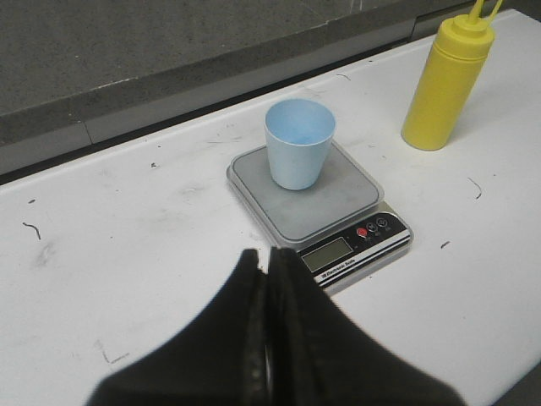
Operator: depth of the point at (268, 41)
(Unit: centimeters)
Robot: 58.1 cm
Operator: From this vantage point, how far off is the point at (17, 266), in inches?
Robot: 17.3 in
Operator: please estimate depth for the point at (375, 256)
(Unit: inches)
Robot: 17.2 in
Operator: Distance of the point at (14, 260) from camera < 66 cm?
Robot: Yes
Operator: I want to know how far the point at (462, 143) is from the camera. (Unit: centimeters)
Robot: 59.3 cm
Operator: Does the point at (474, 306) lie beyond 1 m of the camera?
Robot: No
